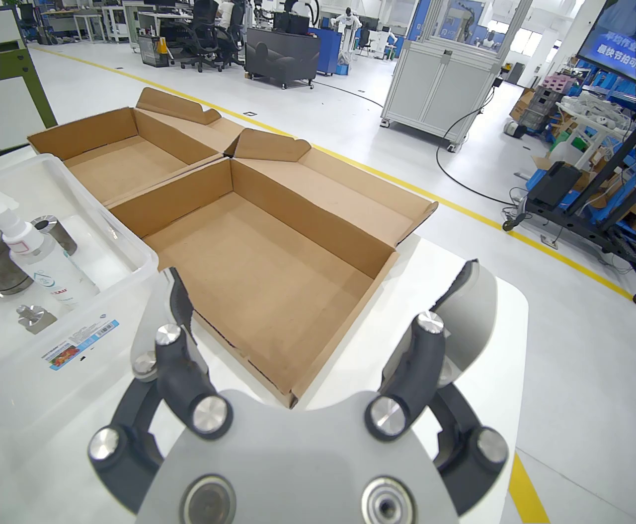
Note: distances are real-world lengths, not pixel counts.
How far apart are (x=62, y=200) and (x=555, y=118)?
16.922 ft

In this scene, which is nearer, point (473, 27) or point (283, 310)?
point (283, 310)

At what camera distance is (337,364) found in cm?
28.1

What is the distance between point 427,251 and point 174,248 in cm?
43.2

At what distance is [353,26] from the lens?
5077 mm

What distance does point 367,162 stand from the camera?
2.033 meters

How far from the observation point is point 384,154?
7.257 feet

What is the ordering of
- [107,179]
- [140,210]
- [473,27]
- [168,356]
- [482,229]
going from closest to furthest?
[168,356], [140,210], [107,179], [482,229], [473,27]

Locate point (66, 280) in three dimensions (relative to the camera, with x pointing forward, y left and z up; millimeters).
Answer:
(244, 264, -30)

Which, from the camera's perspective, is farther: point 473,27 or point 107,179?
point 473,27

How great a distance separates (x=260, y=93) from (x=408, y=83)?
1.777m

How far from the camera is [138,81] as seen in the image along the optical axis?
277.7 centimetres

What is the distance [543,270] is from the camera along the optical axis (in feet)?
4.364

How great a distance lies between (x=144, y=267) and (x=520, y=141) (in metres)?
4.668

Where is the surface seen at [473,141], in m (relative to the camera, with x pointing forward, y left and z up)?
(2.860, -2.046, 1.403)

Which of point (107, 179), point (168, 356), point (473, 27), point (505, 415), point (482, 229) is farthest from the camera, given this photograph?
point (473, 27)

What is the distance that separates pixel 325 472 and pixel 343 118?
3.186 metres

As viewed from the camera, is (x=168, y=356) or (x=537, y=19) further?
(x=537, y=19)

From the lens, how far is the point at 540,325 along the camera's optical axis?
1057 millimetres

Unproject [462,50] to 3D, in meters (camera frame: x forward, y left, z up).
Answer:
(2.052, -1.425, 1.891)

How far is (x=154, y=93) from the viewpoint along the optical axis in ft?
1.785

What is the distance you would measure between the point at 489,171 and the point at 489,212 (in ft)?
2.803

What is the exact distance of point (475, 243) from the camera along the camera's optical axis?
1.439m
